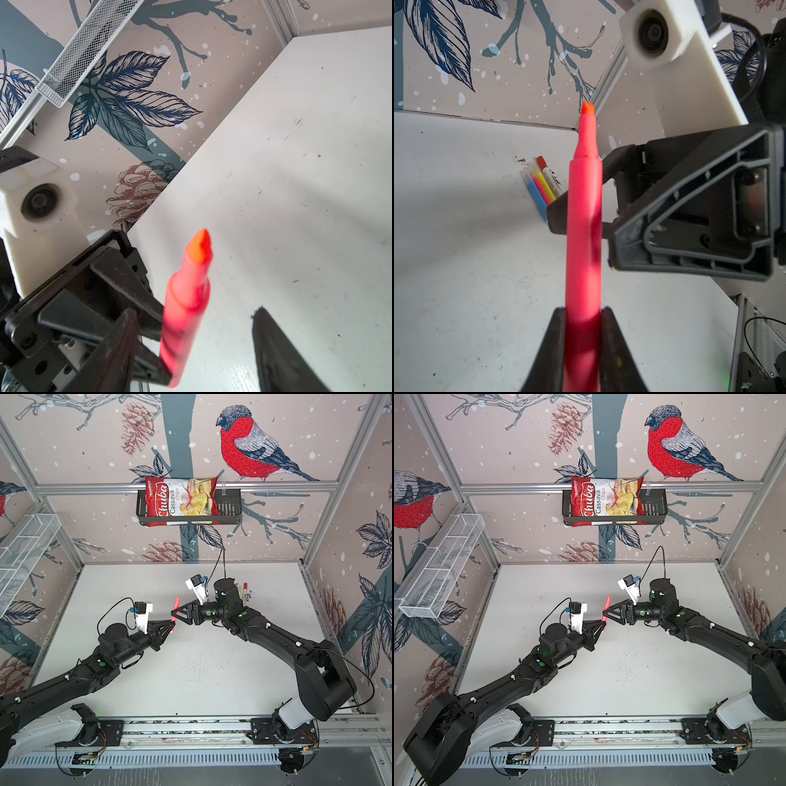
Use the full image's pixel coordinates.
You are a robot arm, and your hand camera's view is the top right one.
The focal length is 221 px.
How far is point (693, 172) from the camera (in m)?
0.084
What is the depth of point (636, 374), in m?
0.062
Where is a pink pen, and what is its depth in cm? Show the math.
Position in the image: (584, 221)
Opposite edges: (567, 246), (601, 247)
Apparent size = sqrt((601 - 567)**2 + (247 - 246)**2) = 34 px
Real size ~ 1.4 cm
Distance from the camera = focal length * real size / apparent size = 221 * 1.4 / 34 = 9.1 cm
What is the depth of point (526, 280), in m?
0.322
